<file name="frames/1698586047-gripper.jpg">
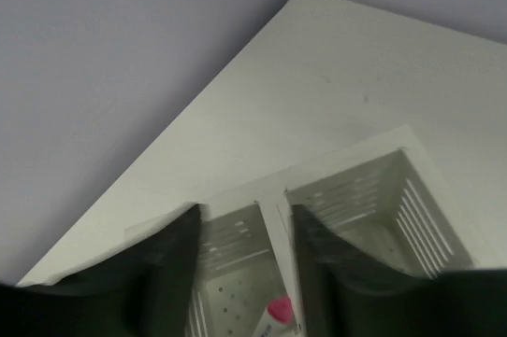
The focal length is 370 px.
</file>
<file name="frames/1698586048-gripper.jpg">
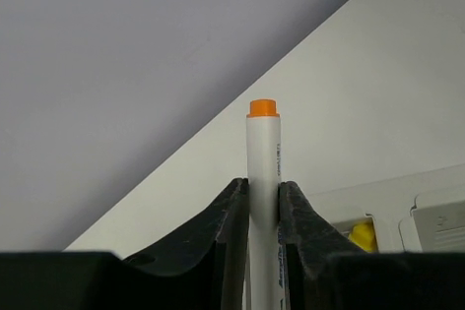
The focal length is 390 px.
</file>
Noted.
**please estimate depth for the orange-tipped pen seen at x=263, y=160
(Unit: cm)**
13.9 centimetres

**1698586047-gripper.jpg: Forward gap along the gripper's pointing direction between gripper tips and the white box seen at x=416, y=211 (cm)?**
3.9 centimetres

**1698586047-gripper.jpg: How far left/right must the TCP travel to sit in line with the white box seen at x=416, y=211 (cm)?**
10.2 centimetres right

